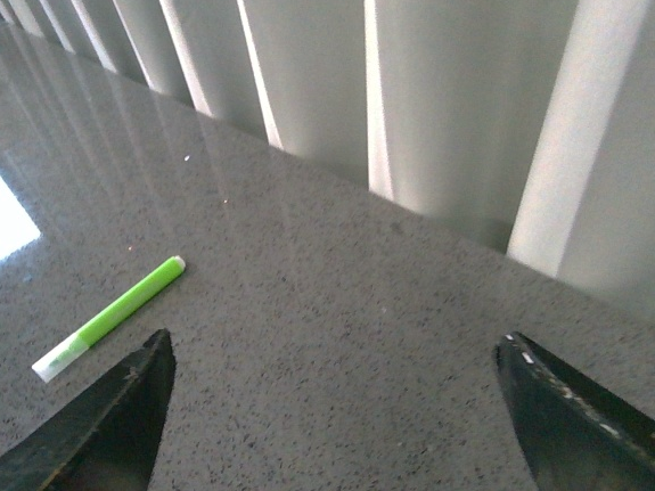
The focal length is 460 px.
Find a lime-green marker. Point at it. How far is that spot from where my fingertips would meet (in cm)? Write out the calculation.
Where the fingertips would meet: at (326, 344), depth ≈ 10.0 cm
Lime-green marker: at (81, 340), depth ≈ 33.3 cm
Ahead = object depth - fingertip depth = 33.3 - 10.0 = 23.3 cm
Right of the fingertips ≈ -16.3 cm
Down from the fingertips ≈ 5.0 cm
Distance = sqrt(ahead^2 + right^2 + down^2) = sqrt(23.3^2 + (-16.3)^2 + 5.0^2) = 28.9 cm
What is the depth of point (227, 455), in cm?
26.4
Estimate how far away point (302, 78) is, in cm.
42.3
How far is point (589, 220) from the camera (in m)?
0.27
